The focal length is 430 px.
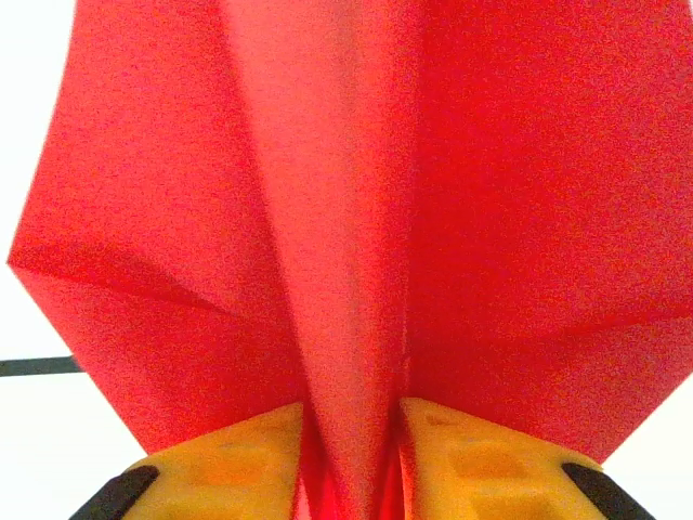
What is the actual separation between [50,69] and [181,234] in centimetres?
3.8

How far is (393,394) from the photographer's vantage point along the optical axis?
0.084m

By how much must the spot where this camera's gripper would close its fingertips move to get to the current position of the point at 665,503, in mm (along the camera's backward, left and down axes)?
(-7, -73, 22)

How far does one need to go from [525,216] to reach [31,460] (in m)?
0.116

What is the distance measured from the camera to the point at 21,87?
0.255 ft

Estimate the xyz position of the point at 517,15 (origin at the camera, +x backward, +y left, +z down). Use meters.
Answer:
(-0.072, -0.029, -0.042)

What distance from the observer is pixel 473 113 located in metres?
0.076

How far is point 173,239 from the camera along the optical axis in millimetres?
80

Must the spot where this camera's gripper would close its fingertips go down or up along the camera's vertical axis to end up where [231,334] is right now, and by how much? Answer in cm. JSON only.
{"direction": "up", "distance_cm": 2.1}

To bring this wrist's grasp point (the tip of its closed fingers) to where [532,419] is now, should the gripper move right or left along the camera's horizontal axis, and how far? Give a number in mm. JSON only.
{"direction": "right", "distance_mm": 37}

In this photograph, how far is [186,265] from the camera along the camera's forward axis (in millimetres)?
81

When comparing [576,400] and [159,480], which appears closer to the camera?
[159,480]

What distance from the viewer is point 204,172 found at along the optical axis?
78mm

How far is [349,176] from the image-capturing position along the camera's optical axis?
0.072 metres

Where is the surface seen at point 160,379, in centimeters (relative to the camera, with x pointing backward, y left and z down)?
(-8.4, 3.7, 2.3)

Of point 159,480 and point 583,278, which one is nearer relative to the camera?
point 159,480

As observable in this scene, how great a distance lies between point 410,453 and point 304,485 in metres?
0.021

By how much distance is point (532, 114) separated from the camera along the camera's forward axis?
0.254ft

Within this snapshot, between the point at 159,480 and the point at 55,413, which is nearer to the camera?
the point at 159,480

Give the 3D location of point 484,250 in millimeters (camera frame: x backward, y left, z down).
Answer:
(-83, -27, -3)

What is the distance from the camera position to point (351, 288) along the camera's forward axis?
0.075 m

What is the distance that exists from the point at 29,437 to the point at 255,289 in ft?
0.199

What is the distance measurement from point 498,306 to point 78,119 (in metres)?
0.085

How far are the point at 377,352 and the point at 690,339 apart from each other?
0.223ft

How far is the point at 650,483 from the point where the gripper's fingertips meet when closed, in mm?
71
